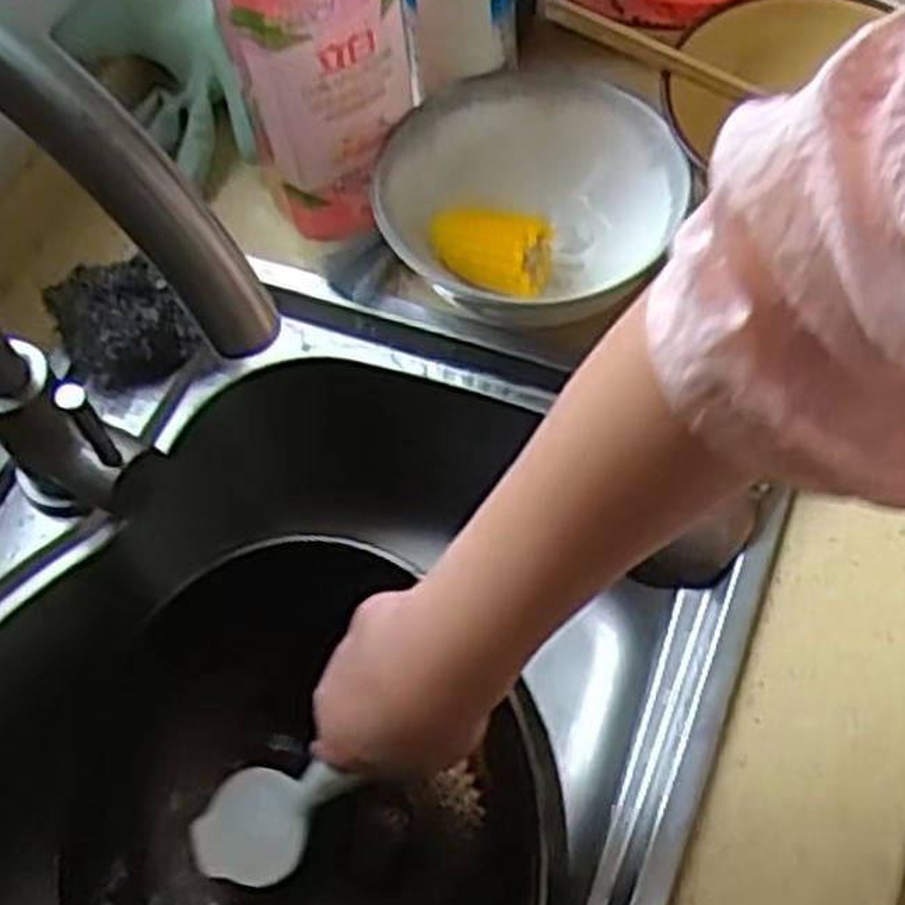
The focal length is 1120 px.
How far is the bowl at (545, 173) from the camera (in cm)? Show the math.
Opposite edges: (372, 197), (693, 197)
Physical size: about 18.4 cm
Size in the image = 693 - 372 = 321 px
Distance = focal length * physical size / size in the image = 1120 * 18.4 / 321 = 64.2 cm
